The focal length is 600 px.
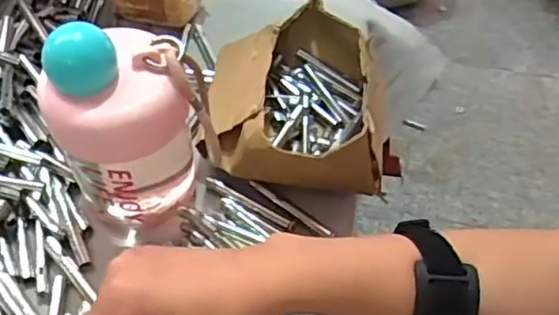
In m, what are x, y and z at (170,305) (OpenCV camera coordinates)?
(-0.054, 0.074, 0.294)

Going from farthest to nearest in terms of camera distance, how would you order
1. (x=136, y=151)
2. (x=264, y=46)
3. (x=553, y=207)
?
(x=553, y=207)
(x=264, y=46)
(x=136, y=151)

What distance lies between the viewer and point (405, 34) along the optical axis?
681 millimetres

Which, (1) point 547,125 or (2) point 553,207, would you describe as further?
(1) point 547,125

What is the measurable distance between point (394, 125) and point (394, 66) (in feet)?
0.230

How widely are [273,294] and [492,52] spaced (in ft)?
5.047

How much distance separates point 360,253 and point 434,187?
1.030m

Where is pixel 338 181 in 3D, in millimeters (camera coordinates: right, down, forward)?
(42, 18, 439)

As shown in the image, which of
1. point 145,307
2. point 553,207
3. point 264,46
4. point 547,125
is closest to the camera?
point 145,307

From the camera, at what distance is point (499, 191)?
4.387 ft

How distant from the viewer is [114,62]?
0.355 m

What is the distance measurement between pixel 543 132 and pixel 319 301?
128.9cm

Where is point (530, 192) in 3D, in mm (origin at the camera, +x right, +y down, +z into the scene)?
(549, 77, 1336)

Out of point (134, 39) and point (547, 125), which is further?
point (547, 125)

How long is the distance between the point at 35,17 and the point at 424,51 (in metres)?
0.418

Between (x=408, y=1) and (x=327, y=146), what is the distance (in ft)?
4.500

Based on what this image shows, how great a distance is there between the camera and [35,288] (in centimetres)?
40.7

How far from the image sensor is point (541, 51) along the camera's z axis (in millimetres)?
1695

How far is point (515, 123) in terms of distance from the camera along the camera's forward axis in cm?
147.8

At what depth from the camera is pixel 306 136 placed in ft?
1.628

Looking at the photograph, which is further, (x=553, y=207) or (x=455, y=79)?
(x=455, y=79)

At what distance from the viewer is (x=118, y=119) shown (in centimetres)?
34.7

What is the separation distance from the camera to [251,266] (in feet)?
1.050
